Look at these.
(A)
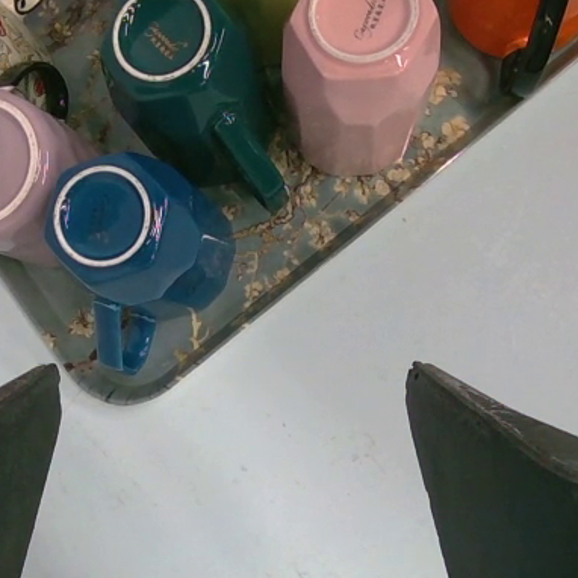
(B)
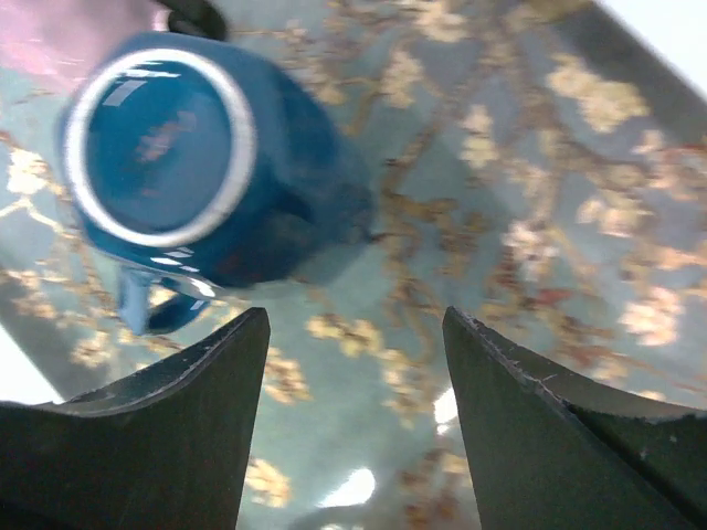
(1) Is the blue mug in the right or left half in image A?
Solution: Left
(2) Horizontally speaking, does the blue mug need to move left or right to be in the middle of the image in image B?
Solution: Right
